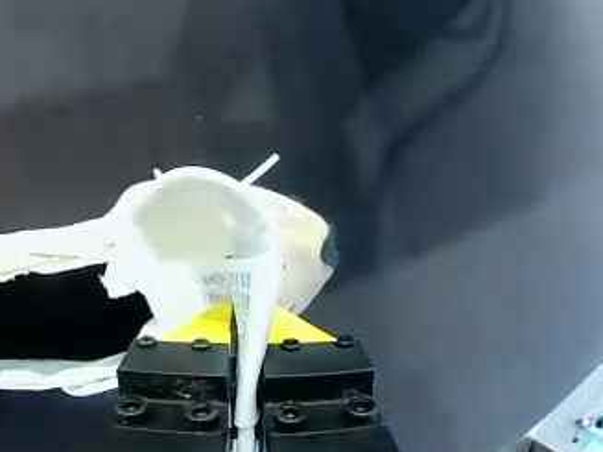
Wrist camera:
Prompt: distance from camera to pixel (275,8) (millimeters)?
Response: 238

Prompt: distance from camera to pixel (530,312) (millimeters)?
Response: 352

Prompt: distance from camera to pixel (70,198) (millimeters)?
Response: 211

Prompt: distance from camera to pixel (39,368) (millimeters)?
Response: 168

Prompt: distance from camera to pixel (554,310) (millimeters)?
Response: 370

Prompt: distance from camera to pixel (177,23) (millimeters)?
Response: 218

